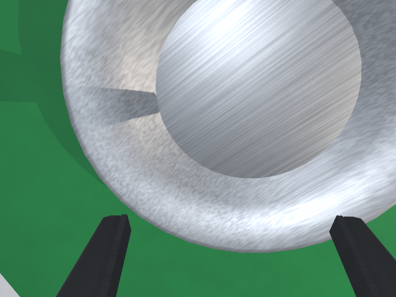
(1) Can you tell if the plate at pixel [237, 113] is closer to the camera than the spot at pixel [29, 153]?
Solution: yes
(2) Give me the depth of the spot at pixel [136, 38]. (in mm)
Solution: 130mm
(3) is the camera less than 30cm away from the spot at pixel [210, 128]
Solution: yes
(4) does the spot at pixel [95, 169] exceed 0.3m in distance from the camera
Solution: no
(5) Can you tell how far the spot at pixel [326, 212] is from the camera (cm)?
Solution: 15.5cm
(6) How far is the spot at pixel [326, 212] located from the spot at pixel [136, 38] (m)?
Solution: 0.133m
